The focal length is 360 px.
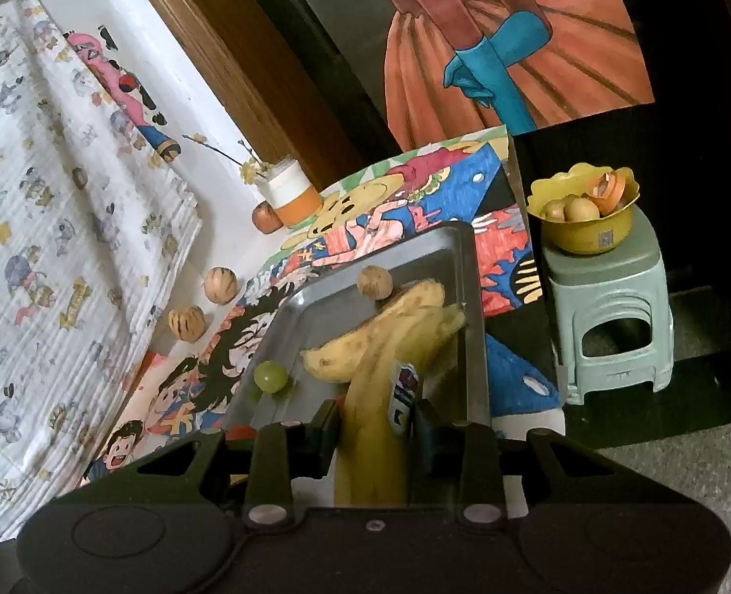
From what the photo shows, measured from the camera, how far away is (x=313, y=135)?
0.68 metres

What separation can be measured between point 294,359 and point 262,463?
0.23m

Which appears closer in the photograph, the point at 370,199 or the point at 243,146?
the point at 370,199

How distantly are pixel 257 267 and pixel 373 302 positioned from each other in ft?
1.05

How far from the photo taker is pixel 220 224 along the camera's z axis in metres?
0.63

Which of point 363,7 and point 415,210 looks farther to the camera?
point 363,7

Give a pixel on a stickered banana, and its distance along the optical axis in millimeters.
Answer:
[372,443], 118 millimeters

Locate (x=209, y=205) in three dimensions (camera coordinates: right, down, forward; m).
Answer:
(-0.286, -0.171, 0.615)

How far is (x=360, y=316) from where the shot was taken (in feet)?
0.95

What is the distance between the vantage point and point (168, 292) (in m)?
0.49

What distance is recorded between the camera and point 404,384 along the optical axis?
0.14m

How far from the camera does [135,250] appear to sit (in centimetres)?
45.8

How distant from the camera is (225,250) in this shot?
0.63 meters

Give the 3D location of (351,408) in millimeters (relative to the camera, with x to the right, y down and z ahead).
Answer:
(-5, 40, 128)

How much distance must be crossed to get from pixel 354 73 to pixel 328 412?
0.77 metres

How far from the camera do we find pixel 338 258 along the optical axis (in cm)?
39.0

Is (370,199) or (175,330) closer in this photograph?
(175,330)

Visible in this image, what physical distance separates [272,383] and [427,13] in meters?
0.71
